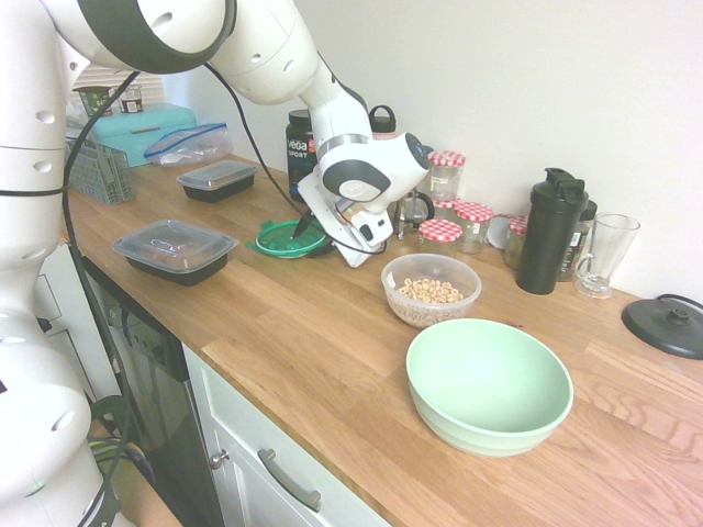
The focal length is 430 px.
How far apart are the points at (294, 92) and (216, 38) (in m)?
0.17
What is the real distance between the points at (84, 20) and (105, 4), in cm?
3.3
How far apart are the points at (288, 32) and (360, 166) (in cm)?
23.5
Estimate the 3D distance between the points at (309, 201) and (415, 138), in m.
0.25
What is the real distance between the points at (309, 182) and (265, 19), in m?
0.42
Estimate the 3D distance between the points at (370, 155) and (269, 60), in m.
0.24
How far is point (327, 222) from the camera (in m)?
0.83
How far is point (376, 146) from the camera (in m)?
0.65
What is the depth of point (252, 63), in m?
0.43
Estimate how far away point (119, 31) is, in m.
0.28
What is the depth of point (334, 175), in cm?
63.7
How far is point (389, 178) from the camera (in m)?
0.67
